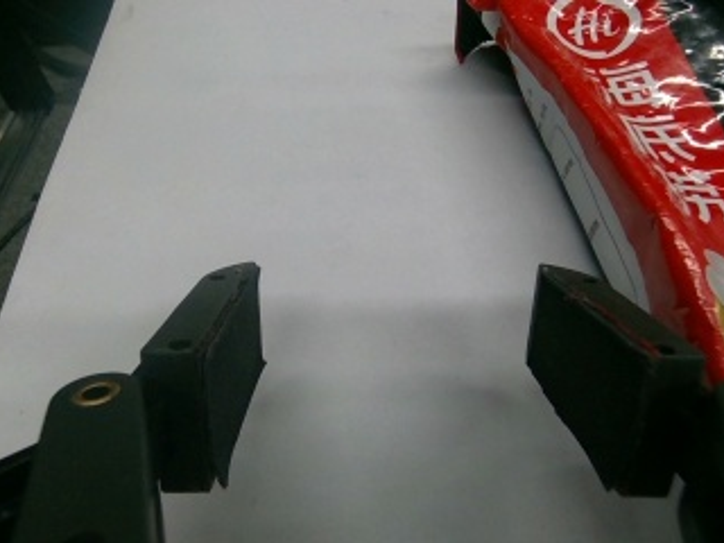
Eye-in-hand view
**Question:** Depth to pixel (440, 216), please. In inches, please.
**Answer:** 5.7

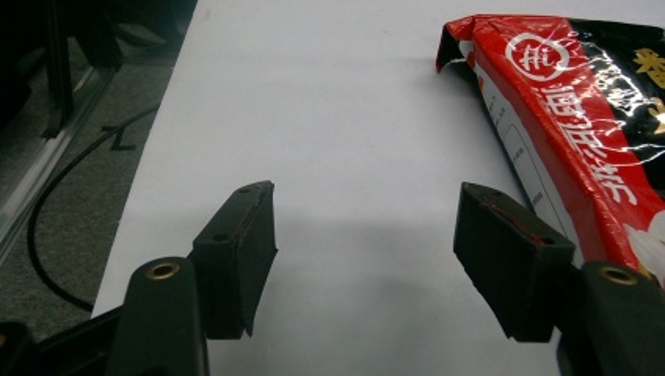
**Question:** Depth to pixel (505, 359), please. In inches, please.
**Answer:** 4.1

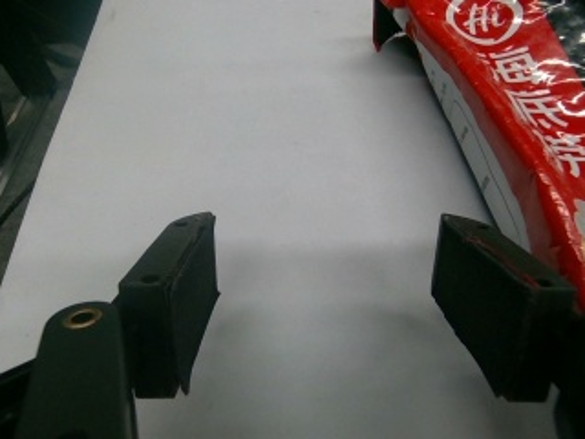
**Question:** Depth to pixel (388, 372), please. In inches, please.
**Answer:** 4.1

